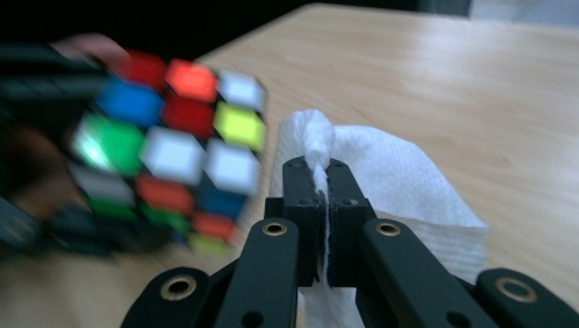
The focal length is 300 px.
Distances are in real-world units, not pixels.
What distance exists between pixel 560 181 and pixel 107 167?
0.838 feet

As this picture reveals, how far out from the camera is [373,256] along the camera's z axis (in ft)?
0.206

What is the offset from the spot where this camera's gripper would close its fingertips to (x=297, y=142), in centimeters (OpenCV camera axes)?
(-0.5, -1.5, 0.9)

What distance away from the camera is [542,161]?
204 millimetres

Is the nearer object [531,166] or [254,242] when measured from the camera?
[254,242]

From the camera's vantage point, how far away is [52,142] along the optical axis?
163mm

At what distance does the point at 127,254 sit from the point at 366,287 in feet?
0.651

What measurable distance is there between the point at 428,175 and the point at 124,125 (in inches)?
5.80

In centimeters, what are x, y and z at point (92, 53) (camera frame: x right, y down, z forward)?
(-10.4, -5.8, 15.6)

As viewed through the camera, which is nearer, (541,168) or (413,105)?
(541,168)

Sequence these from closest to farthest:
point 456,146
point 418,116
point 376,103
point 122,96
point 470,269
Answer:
point 122,96 → point 470,269 → point 456,146 → point 418,116 → point 376,103

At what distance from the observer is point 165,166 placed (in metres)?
0.103

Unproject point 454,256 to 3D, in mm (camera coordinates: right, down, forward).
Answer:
(92, 51, 164)

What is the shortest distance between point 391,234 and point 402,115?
0.742ft

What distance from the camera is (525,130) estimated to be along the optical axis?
229 millimetres

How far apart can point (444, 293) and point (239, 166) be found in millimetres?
79

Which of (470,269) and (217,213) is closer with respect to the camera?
(217,213)

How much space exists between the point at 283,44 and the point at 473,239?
0.376 metres

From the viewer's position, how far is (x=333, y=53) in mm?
390

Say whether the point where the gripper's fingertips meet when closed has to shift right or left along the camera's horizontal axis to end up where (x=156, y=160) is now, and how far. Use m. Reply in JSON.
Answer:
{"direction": "left", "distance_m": 0.055}

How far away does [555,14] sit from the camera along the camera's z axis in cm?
172.7

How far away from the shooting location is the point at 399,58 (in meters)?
0.351

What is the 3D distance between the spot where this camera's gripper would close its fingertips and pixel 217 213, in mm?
39

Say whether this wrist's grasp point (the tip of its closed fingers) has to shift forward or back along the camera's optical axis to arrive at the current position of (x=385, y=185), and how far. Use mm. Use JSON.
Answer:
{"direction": "forward", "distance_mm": 37}

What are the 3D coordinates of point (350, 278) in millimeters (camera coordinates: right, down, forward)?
(16, 30, 79)

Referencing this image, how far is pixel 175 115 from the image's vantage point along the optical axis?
0.379ft

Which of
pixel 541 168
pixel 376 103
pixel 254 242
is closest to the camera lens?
pixel 254 242
